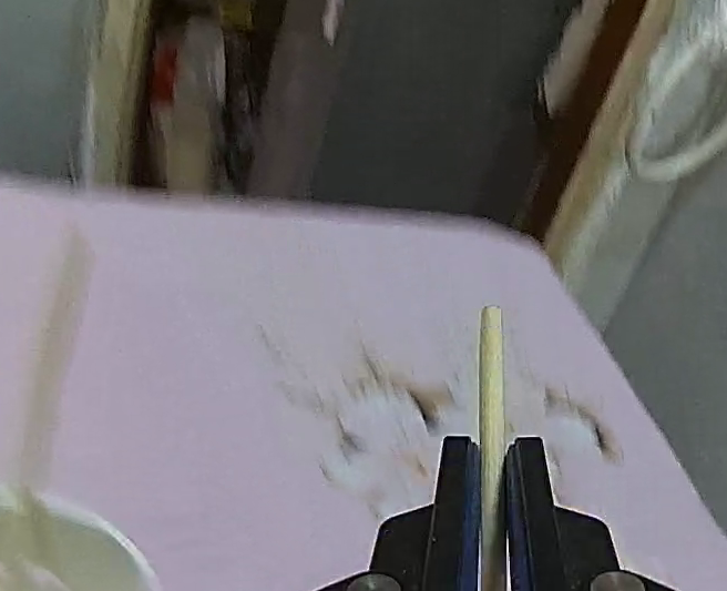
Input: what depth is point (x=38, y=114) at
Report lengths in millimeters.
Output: ~745 mm
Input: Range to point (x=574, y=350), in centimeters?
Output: ~47.0 cm
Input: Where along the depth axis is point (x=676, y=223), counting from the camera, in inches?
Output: ~38.5 in
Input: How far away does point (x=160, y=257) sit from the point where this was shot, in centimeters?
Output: ~43.6 cm
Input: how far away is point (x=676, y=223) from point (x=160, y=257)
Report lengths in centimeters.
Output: ~82.8 cm
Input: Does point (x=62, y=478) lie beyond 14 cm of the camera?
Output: yep
